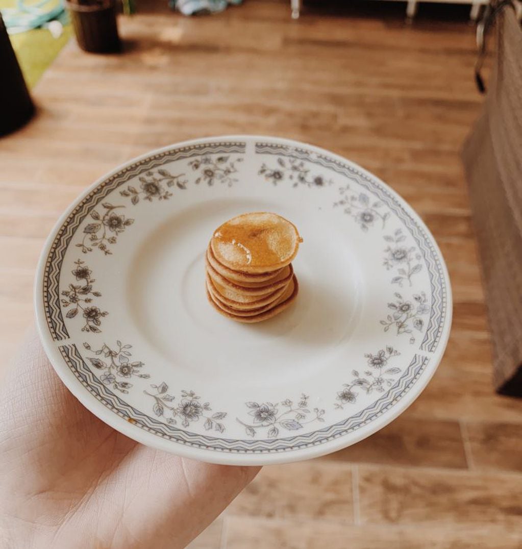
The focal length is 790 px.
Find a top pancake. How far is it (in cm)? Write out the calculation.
Location: (255, 243)
Edges: (210, 246), (301, 239)
Size in pixels = √((301 - 210)² + (246 - 239)²) = 91 px
Actual size ≈ 3.3 cm
Distance = focal length · actual size / size in pixels = 790 · 3.3 / 91 = 28.6 cm
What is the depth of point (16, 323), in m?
0.417
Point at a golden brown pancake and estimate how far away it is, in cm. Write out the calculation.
Location: (261, 315)
Edges: (219, 312), (295, 298)
Size in pixels = √((295 - 219)² + (312 - 298)²) = 77 px
Actual size ≈ 2.9 cm
Distance = focal length · actual size / size in pixels = 790 · 2.9 / 77 = 29.8 cm
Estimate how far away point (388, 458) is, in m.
0.374
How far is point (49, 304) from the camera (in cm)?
27.7
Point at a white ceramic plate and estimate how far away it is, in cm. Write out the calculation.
Location: (219, 360)
Edges: (35, 294), (450, 317)
Size in pixels = √((450 - 35)² + (317 - 294)²) = 416 px
Actual size ≈ 15.2 cm
Distance = focal length · actual size / size in pixels = 790 · 15.2 / 416 = 28.9 cm
